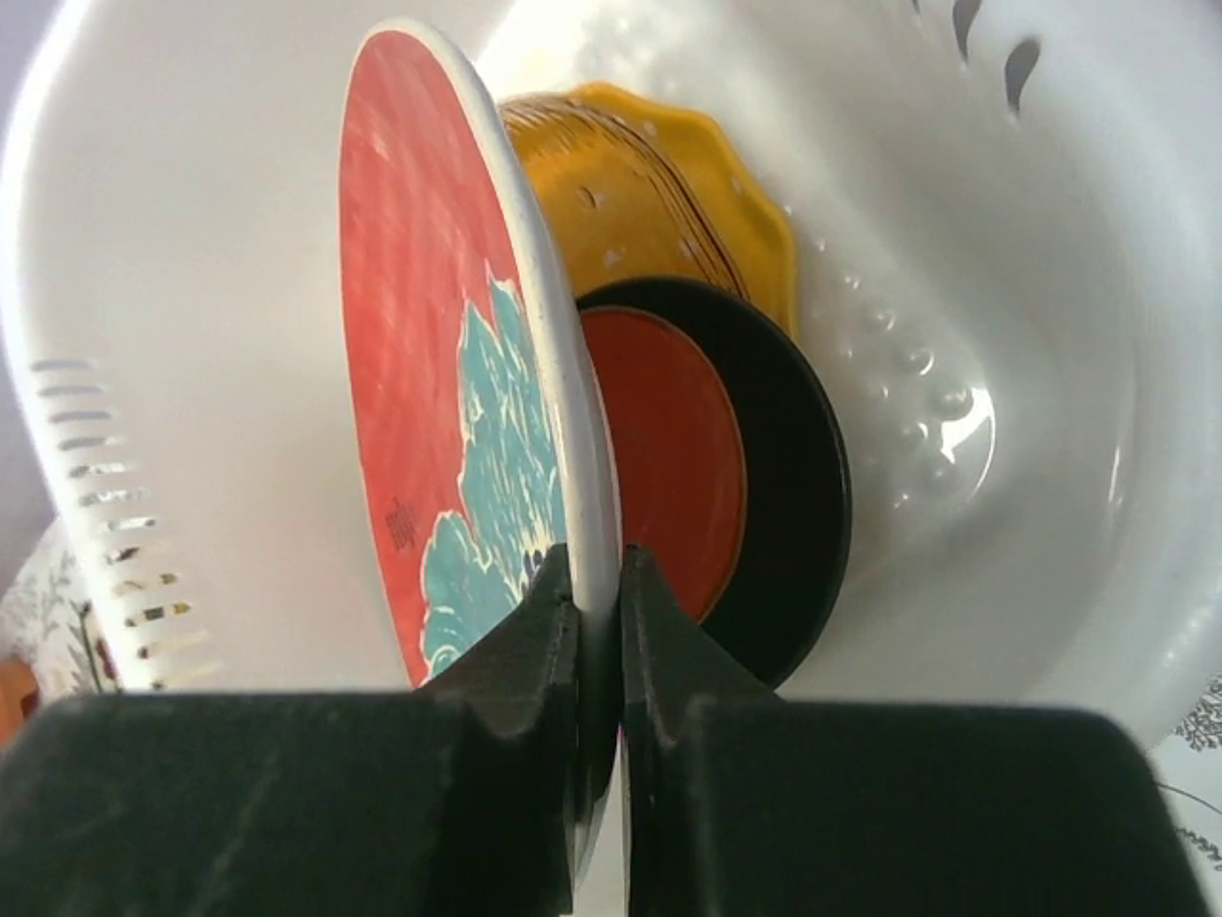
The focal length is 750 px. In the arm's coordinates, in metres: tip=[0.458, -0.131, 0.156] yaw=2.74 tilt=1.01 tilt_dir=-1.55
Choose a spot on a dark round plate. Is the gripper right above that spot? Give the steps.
Dark round plate: pixel (770, 612)
Where the gripper would land: (770, 533)
Offset right in the picture ~ 0.000 m
Offset up in the picture ~ -0.024 m
Picture right, in the arm's axes = (cos(yaw), sin(yaw)) = (cos(2.74), sin(2.74)) = (-0.920, 0.391)
Picture up, in the arm's axes = (-sin(yaw), cos(yaw)) = (-0.391, -0.920)
Move = offset right * picture right + offset up * picture up = 0.000 * (-0.920, 0.391) + (-0.024) * (-0.391, -0.920) = (0.009, 0.022) m
Goal = tip + move = (0.458, -0.131) + (0.009, 0.022) = (0.467, -0.109) m
Distance to move = sqrt(0.009**2 + 0.022**2) = 0.024 m
Lined up (within 0.02 m)? 0.024 >= 0.02, so no
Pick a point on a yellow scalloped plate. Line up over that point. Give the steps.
Yellow scalloped plate: pixel (646, 191)
Where the gripper would land: (770, 533)
Offset right in the picture ~ -0.055 m
Offset up in the picture ~ 0.120 m
Picture right, in the arm's axes = (cos(yaw), sin(yaw)) = (cos(2.74), sin(2.74)) = (-0.920, 0.391)
Picture up, in the arm's axes = (-sin(yaw), cos(yaw)) = (-0.391, -0.920)
Move = offset right * picture right + offset up * picture up = -0.055 * (-0.920, 0.391) + 0.120 * (-0.391, -0.920) = (0.004, -0.132) m
Goal = tip + move = (0.458, -0.131) + (0.004, -0.132) = (0.462, -0.263) m
Distance to move = sqrt(0.004**2 + (-0.132)**2) = 0.132 m
Already lined up (within 0.02 m)? 0.132 >= 0.02, so no
